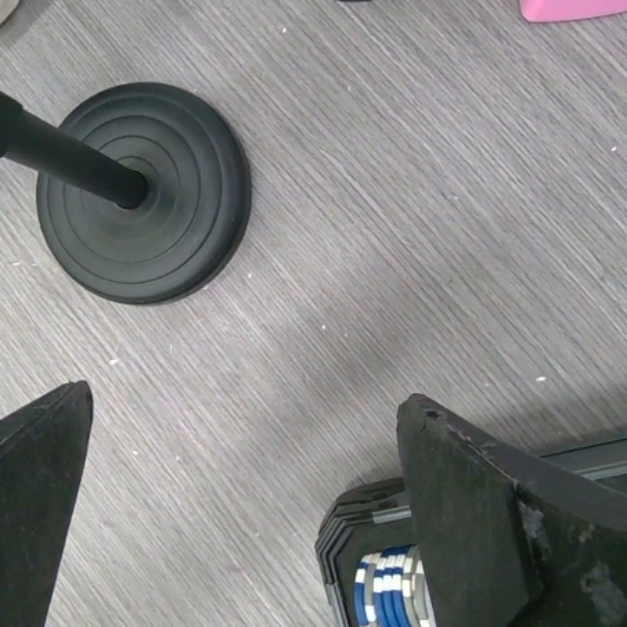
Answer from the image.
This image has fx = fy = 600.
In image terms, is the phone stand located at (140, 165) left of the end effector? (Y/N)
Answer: Y
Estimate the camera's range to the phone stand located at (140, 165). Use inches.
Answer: about 11.7 inches
